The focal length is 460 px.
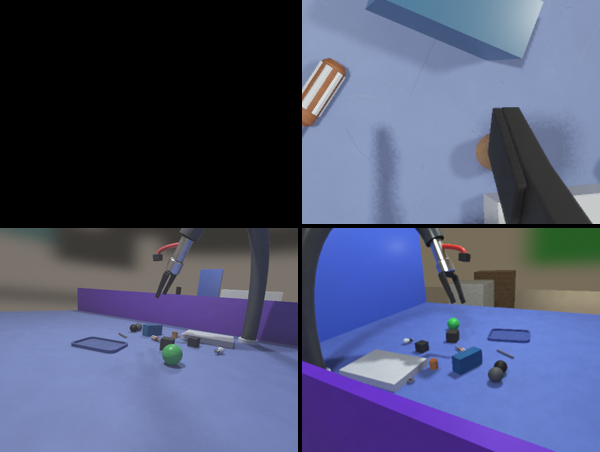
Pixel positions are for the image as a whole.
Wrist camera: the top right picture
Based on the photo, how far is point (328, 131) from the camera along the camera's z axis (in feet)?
0.996

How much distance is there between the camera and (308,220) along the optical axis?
30.4 centimetres

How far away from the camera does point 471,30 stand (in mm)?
275

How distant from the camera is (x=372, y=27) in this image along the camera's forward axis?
1.009 feet

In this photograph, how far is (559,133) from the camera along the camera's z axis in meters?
0.360
